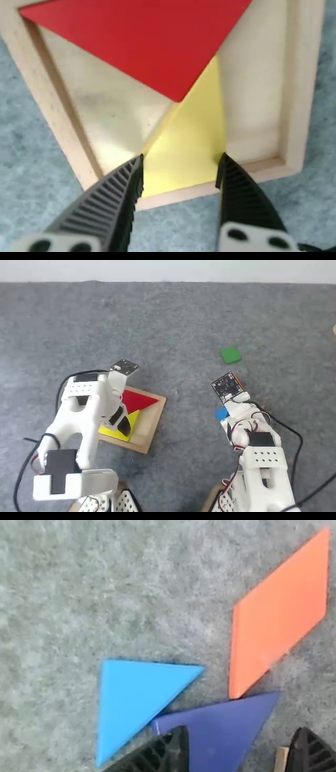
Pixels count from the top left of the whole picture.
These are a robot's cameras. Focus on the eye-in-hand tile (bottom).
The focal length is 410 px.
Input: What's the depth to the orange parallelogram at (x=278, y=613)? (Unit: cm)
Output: 15.2 cm
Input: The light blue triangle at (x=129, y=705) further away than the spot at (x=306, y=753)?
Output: yes
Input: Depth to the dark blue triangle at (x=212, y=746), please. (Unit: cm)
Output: 14.0 cm
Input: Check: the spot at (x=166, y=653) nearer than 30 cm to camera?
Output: yes
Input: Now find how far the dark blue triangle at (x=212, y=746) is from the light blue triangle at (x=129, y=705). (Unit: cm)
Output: 3.2 cm
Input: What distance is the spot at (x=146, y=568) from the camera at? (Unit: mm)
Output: 152 mm
